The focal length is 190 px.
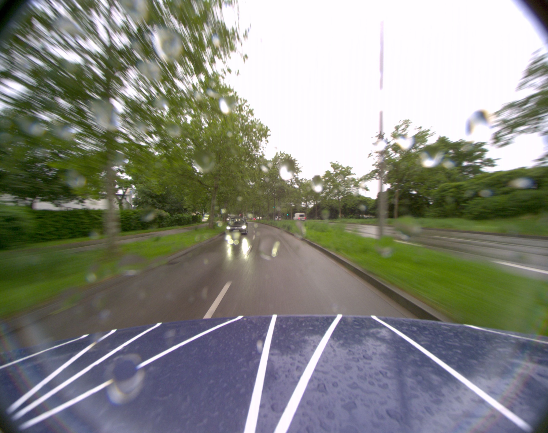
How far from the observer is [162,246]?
1066 centimetres

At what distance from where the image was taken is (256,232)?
20.1 meters

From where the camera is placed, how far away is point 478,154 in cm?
2660

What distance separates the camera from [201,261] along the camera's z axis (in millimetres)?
7643

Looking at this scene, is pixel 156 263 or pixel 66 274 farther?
pixel 156 263

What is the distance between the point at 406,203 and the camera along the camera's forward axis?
34.9 metres

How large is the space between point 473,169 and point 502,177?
9.96 m

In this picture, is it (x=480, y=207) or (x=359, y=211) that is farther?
(x=359, y=211)

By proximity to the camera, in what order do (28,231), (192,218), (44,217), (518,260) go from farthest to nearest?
(192,218)
(44,217)
(28,231)
(518,260)

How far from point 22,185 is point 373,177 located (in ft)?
103

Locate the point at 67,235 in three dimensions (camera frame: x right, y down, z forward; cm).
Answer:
(-1598, 132, 1484)

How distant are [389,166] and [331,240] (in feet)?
54.6

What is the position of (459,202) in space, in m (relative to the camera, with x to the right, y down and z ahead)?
(23.01, -2.06, 24.00)

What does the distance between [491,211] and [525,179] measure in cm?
412

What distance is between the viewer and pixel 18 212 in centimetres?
1009

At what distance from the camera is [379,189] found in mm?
6153

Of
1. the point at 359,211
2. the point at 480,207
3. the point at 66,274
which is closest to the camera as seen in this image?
the point at 66,274

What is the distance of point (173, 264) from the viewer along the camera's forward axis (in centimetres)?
746

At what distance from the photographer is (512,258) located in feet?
20.9

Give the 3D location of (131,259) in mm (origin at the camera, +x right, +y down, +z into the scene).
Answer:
(-5738, 1607, 7670)

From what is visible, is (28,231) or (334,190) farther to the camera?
(334,190)

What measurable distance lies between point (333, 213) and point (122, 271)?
56.4m

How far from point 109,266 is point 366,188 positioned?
38.8m
